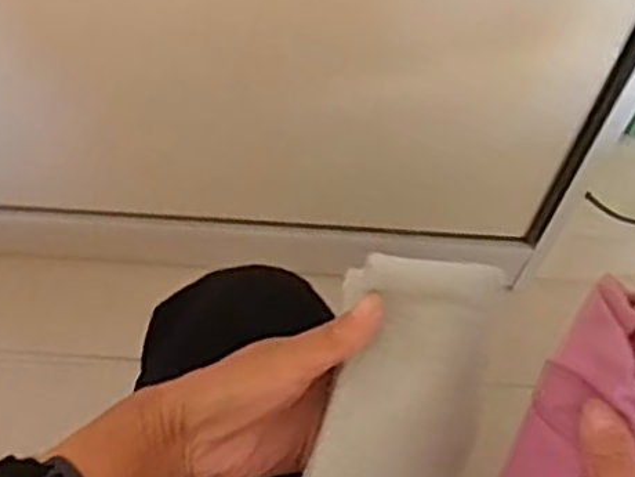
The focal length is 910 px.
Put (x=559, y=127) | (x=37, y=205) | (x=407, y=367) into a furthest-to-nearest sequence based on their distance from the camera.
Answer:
(x=37, y=205)
(x=559, y=127)
(x=407, y=367)

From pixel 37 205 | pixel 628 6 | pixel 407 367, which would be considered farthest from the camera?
pixel 37 205

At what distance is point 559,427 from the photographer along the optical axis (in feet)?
1.320

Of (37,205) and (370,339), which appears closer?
(370,339)

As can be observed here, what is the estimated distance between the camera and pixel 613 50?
571 mm

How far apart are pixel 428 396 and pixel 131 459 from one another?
0.144m

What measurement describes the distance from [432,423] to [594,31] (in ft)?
0.888

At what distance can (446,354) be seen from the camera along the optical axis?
1.452 feet

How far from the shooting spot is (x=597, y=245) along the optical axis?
35.71 inches

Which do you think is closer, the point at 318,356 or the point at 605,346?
the point at 605,346

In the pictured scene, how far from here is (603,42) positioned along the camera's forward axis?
0.567 meters

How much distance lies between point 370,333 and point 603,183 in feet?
1.697

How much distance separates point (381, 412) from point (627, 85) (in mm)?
304

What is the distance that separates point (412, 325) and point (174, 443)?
4.98 inches

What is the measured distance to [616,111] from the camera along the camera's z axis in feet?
2.080

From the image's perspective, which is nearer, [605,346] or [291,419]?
[605,346]

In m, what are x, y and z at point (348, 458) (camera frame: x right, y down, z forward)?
(0.015, 0.105, 0.434)

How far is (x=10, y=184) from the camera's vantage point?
0.866 meters

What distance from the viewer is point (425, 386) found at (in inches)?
17.38

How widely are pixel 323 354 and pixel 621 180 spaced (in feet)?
1.785

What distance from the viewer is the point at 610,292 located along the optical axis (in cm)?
41.7

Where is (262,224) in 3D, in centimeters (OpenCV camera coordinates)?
(-5.1, -1.3, 85.7)

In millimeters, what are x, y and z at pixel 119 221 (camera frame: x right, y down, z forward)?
(-192, -16, 896)
